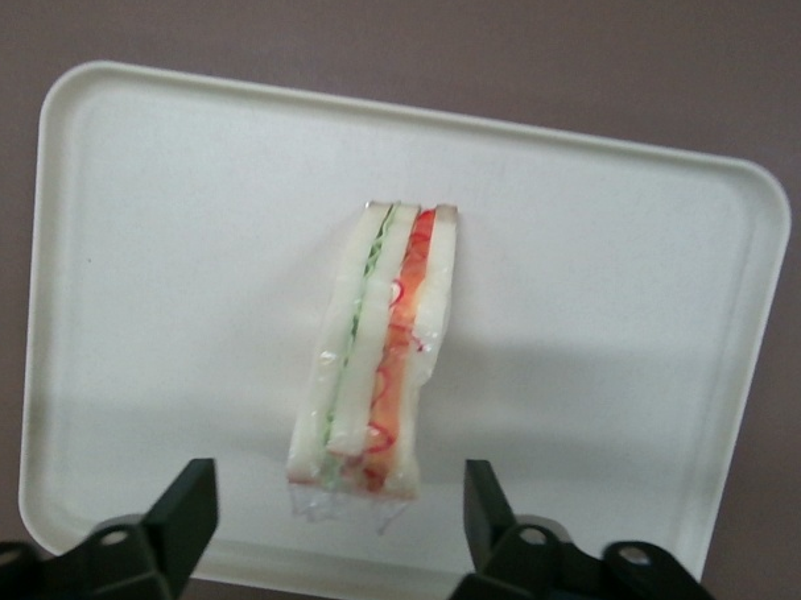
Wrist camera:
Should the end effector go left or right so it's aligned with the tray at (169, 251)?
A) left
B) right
A
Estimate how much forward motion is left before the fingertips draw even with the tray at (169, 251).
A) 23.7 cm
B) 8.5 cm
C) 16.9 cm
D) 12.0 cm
D
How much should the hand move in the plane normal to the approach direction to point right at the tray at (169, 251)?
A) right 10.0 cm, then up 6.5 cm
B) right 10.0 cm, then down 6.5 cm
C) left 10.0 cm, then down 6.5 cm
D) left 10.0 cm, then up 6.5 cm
D
